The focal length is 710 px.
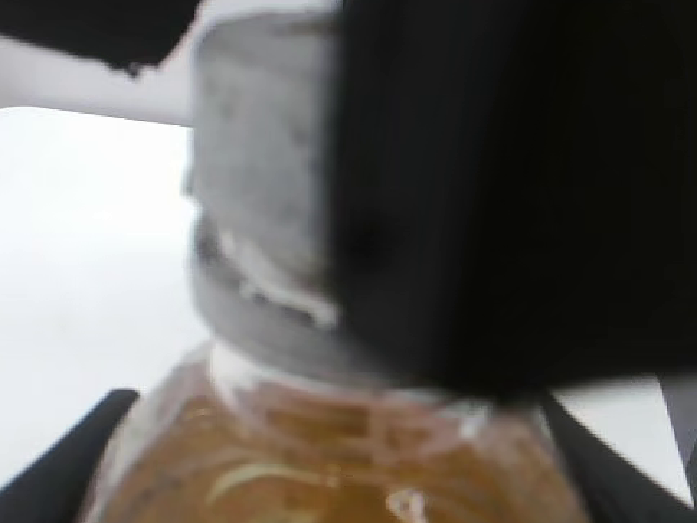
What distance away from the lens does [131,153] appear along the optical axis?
59.8 centimetres

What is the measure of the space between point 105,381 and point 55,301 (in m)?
0.083

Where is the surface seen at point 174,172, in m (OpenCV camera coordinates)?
(-0.142, -0.073, 0.570)

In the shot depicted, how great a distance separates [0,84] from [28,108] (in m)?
0.035

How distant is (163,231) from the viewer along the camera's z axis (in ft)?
1.573

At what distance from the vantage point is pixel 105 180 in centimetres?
54.6

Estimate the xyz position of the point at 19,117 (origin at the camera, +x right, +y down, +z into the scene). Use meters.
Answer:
(-0.314, -0.137, 0.658)

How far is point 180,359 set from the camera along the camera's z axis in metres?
0.359

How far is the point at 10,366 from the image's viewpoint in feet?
1.134

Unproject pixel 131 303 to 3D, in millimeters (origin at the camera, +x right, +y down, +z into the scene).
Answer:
(-124, 24, 401)

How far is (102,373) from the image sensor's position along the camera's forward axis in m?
0.346

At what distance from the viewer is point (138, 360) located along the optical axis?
35.6cm

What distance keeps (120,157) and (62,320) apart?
240 mm

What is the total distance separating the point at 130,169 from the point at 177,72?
13.2 cm

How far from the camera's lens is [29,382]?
0.336 metres

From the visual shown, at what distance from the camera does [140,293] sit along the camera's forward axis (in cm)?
41.1

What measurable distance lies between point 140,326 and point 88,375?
0.046 m
